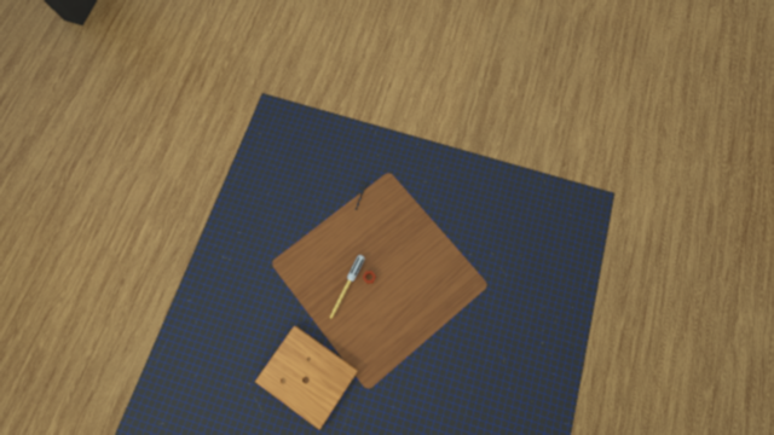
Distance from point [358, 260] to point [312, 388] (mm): 211 mm
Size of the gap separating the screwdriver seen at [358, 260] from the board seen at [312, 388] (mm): 42 mm
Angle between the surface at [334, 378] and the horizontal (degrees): 0 deg
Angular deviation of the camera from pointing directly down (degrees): 15 deg
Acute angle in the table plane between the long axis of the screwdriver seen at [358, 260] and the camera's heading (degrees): 25 deg
